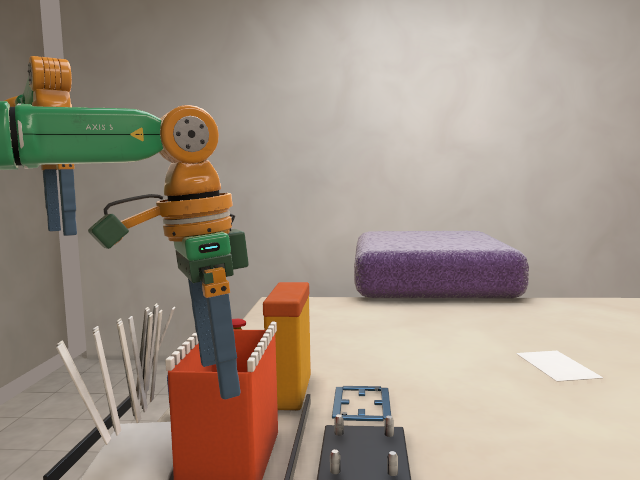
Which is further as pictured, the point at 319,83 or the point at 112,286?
the point at 112,286

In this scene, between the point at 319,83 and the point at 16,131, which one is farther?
the point at 319,83

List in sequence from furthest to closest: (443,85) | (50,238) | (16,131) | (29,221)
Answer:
1. (50,238)
2. (29,221)
3. (443,85)
4. (16,131)

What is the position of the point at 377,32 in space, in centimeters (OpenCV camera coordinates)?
(33.6, -121.3, 304.8)

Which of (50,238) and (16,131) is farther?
(50,238)

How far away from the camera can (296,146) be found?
3.173m

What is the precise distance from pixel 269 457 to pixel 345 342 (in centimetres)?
60.5

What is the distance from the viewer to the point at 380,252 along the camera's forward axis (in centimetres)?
187.1

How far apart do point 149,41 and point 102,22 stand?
313mm

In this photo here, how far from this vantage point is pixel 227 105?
317.7cm

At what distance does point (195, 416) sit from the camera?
2.386 feet

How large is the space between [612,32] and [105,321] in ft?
11.595

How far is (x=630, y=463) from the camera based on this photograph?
81.6 centimetres

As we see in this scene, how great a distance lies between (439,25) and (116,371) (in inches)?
112.15

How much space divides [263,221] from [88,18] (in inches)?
64.18

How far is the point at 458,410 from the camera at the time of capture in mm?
1007

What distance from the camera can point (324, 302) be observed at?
1869mm

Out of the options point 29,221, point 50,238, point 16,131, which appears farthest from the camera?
point 50,238

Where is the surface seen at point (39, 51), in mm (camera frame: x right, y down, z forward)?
(-1831, -1231, 3405)

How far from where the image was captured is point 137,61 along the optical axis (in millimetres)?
3190

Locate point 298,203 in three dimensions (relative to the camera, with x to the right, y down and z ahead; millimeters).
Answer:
(-133, -225, 3216)

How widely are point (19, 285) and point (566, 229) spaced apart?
3322 millimetres

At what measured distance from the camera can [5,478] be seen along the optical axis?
2.107m
